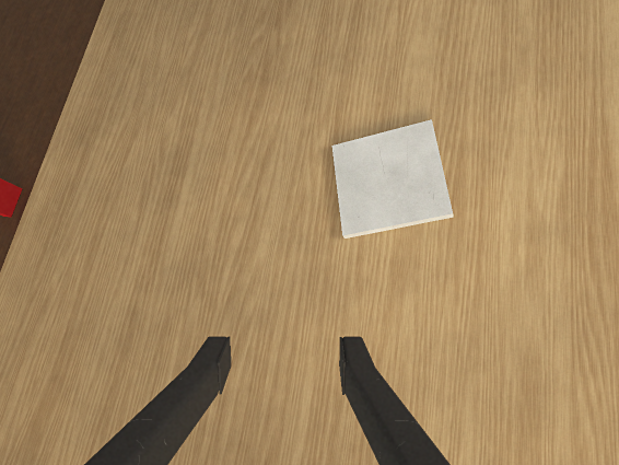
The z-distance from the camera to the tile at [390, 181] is 30.0 cm.
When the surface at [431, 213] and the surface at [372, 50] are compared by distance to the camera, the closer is the surface at [431, 213].
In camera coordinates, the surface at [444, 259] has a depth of 27.5 cm.
